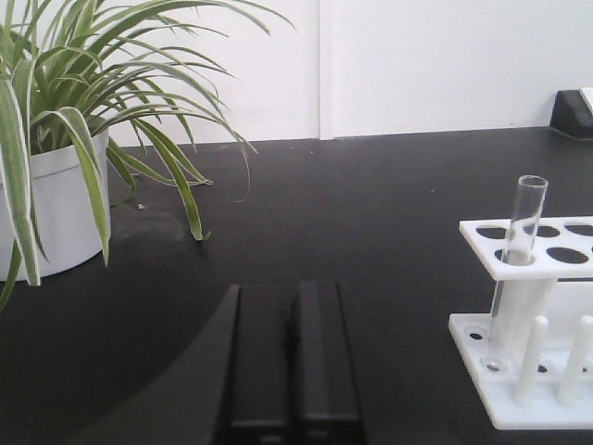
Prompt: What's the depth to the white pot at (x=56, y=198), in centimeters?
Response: 42.6 centimeters

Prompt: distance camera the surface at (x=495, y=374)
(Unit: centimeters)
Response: 31.2 centimeters

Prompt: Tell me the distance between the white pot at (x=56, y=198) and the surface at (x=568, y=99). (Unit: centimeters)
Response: 84.5 centimeters

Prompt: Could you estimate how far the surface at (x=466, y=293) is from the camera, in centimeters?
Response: 40.8 centimeters

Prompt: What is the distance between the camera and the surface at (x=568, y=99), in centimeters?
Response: 82.9 centimeters

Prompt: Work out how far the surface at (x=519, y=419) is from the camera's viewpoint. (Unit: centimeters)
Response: 28.4 centimeters

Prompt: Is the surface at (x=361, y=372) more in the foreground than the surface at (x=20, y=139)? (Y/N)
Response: Y

